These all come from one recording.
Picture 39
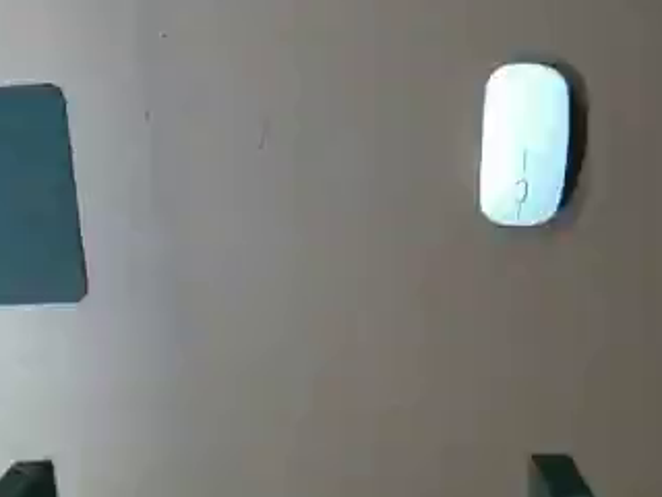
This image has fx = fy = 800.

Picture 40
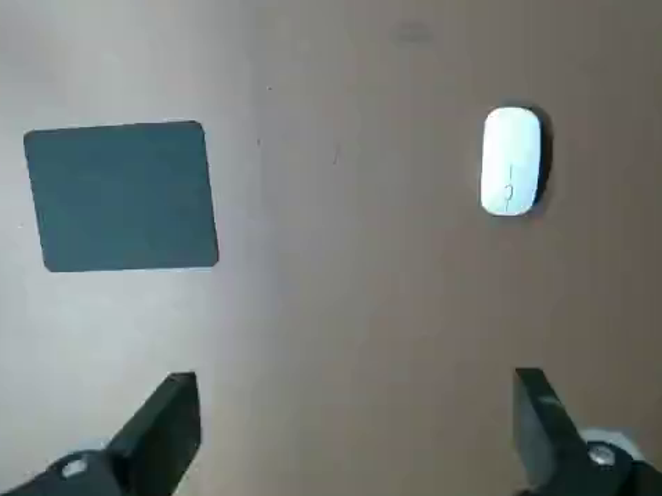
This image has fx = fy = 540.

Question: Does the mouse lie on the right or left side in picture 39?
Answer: right

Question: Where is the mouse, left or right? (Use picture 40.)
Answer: right

